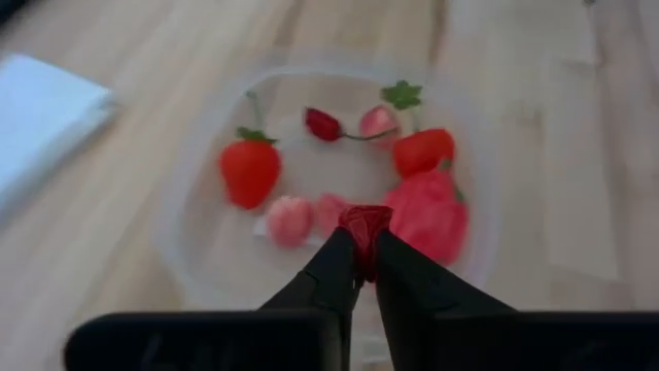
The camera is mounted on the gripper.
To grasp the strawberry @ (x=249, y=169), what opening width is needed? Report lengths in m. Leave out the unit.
0.037
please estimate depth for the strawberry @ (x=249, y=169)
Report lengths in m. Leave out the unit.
0.197
